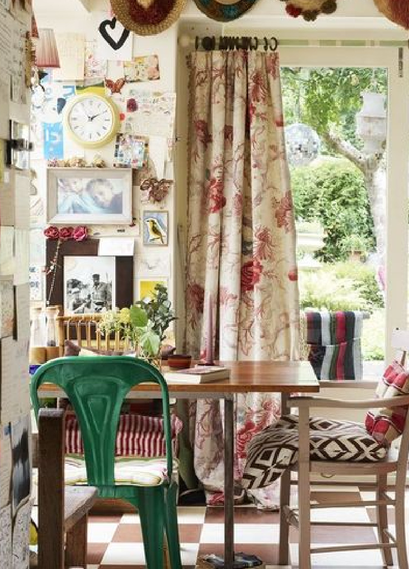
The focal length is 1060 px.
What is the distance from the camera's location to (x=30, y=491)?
2.16m

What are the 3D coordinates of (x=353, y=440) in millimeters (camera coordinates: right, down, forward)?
(535, 562, 3778)

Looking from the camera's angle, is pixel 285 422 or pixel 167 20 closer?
pixel 285 422

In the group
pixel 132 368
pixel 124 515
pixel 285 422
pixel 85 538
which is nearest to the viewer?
pixel 85 538

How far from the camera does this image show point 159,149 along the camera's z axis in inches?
197

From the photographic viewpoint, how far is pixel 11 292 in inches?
80.0

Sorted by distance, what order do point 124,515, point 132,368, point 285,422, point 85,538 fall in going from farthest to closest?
point 124,515
point 285,422
point 132,368
point 85,538

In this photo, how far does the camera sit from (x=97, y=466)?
339 centimetres

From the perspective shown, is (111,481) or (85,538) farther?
(111,481)

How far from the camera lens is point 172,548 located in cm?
366

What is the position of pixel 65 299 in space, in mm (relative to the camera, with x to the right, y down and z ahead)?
(-662, 72, 5052)

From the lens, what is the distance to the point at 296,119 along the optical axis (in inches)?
210

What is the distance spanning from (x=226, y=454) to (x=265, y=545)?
84 cm

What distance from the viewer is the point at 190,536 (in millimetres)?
4421

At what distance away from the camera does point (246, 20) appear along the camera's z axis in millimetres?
5150

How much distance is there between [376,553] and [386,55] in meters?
2.49

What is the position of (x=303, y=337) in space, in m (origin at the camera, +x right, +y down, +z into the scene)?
(0.49, 0.27, 5.25)

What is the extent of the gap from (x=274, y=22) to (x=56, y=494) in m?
3.60

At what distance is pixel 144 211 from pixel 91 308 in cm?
52

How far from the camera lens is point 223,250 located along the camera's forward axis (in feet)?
16.8

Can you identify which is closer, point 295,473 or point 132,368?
point 132,368

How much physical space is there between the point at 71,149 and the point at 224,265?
35.8 inches

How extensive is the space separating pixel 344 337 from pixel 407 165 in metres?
0.93
